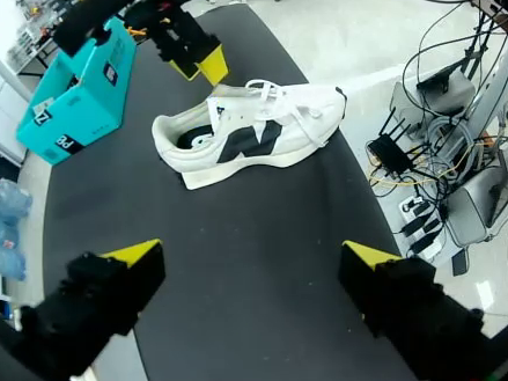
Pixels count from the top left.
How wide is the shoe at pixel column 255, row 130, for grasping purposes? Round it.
The real-world width of the shoe at pixel column 255, row 130 is close to 12 cm.
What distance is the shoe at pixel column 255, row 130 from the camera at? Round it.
The z-distance from the camera to the shoe at pixel column 255, row 130 is 32 cm.
